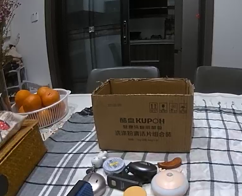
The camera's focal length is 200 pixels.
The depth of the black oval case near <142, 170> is 35.6 cm.
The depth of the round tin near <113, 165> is 40.4 cm.
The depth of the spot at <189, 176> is 35.9 cm.
